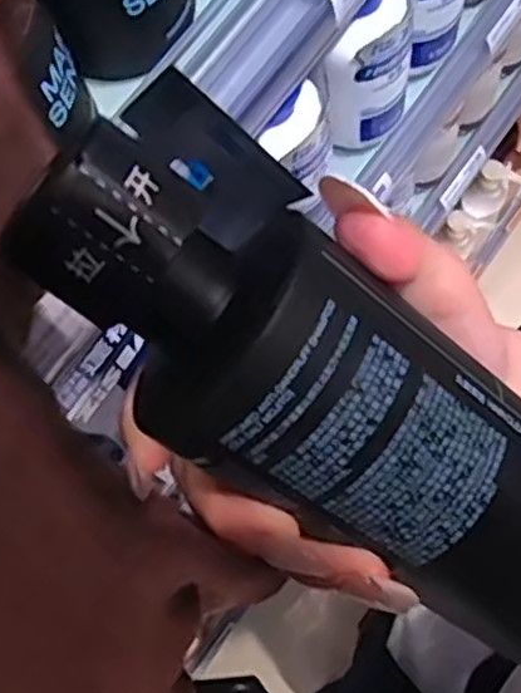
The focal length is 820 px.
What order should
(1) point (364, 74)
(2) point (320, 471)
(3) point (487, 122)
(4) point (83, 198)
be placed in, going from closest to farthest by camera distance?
(4) point (83, 198), (2) point (320, 471), (1) point (364, 74), (3) point (487, 122)

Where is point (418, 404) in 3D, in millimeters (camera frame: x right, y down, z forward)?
(36, 13, 186)

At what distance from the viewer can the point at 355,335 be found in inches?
7.05

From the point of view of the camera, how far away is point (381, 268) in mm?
193

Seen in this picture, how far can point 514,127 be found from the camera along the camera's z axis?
3.544ft

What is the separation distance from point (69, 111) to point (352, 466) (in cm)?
17.3

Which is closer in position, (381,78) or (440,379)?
(440,379)

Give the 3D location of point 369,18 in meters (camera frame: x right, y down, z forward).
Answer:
(0.070, -0.211, 0.526)

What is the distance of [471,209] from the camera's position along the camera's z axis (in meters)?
1.10

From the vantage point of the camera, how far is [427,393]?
0.615 ft

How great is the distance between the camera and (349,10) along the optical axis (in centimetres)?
37.2

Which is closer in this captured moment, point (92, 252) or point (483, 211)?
point (92, 252)

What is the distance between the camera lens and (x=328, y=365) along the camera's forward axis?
17.5 centimetres

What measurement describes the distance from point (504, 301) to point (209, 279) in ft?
5.52

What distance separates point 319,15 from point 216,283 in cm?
22.7

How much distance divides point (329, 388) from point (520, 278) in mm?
1677

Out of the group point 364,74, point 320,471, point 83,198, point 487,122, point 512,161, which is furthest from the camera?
point 512,161

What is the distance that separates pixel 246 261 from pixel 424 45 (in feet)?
1.64

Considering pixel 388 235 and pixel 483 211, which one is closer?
pixel 388 235

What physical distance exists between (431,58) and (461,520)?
52.1 cm

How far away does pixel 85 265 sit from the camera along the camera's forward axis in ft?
0.49

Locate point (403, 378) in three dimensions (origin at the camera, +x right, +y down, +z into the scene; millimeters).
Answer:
(33, 7, 184)

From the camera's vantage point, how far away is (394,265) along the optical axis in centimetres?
19.3
